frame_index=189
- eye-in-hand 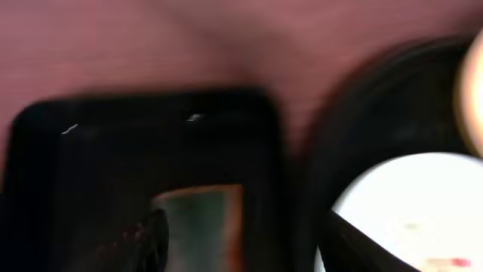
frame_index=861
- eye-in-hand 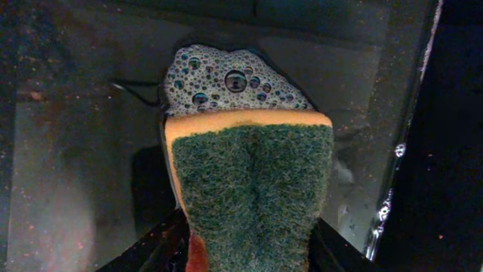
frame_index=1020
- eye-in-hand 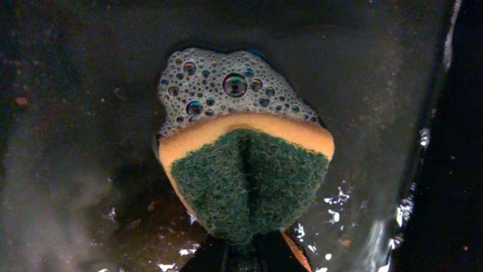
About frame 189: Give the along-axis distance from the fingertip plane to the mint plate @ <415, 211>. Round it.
7 centimeters.
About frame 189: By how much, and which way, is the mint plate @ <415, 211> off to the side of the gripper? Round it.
About 14 centimeters to the right.
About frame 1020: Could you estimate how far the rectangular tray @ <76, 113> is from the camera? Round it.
8 centimeters from the camera.
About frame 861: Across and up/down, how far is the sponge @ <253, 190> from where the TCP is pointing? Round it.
Jog 0 centimeters to the right and 2 centimeters up.
